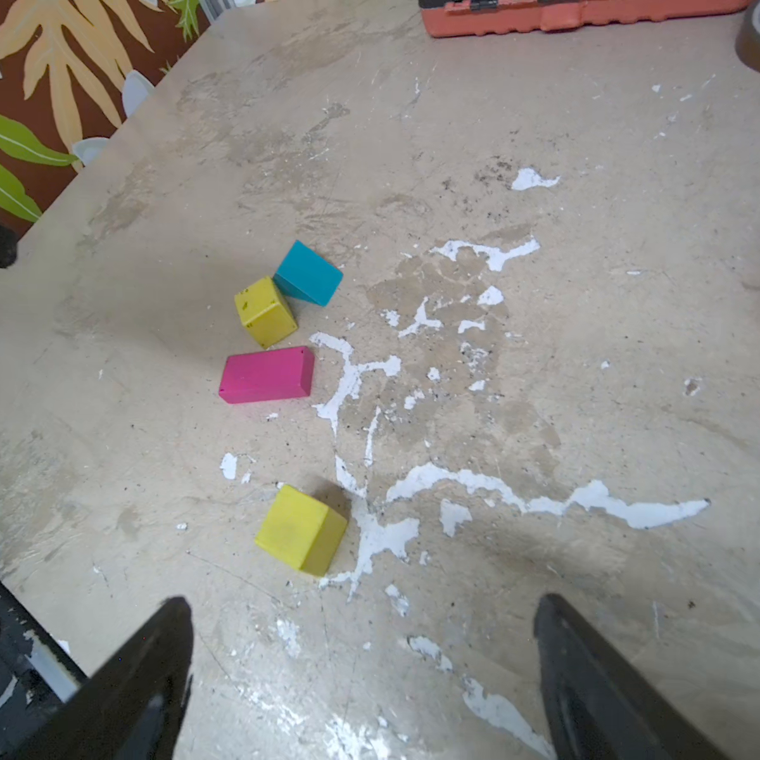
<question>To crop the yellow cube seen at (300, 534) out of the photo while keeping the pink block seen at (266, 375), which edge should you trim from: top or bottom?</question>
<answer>bottom</answer>
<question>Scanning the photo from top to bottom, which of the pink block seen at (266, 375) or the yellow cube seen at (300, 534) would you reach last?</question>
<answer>the yellow cube</answer>
